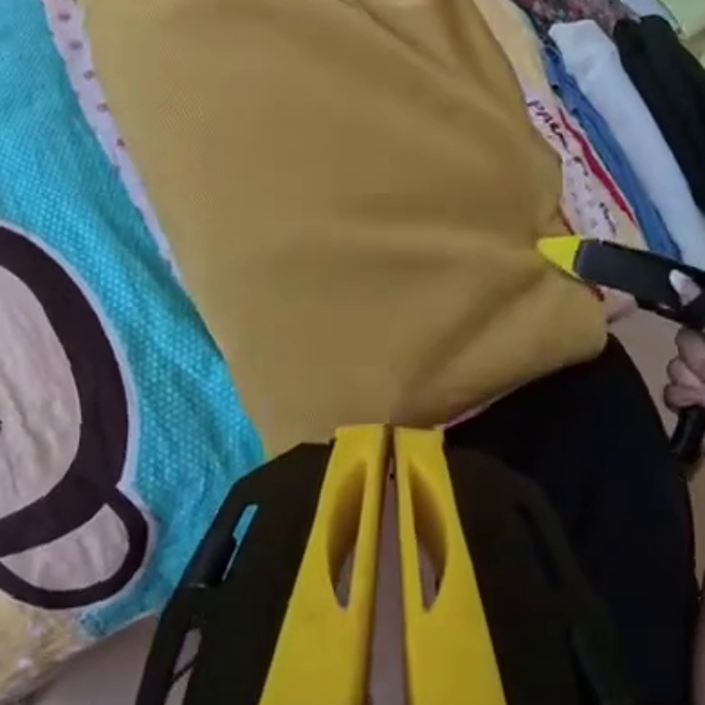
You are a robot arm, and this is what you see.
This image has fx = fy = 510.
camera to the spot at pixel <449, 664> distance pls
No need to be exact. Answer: 6 cm
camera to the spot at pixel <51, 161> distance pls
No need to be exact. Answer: 23 cm
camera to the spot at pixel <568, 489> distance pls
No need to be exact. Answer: 37 cm
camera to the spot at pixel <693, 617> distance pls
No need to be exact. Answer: 30 cm
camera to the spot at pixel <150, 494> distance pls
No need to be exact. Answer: 20 cm
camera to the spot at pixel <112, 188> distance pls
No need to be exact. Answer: 24 cm
